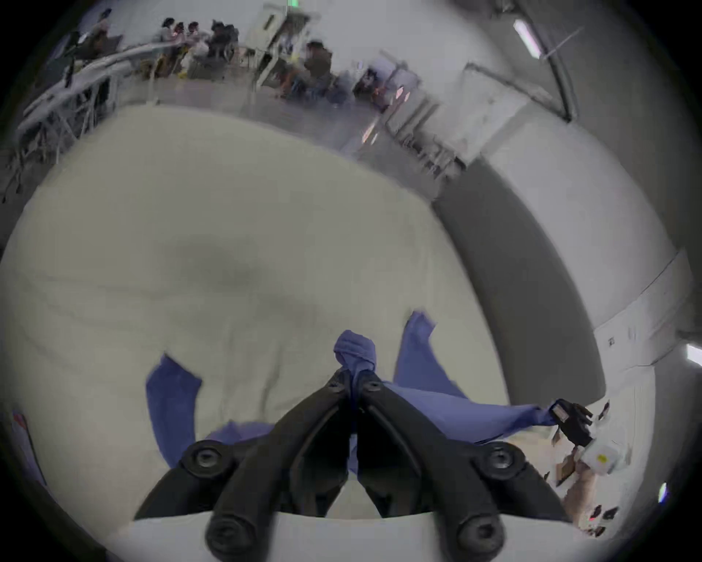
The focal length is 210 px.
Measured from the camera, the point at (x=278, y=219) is 522 millimetres away.
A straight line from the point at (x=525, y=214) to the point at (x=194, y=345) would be 1322 millimetres long.
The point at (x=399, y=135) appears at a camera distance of 4927 millimetres.
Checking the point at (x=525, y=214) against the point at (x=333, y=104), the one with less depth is the point at (x=525, y=214).
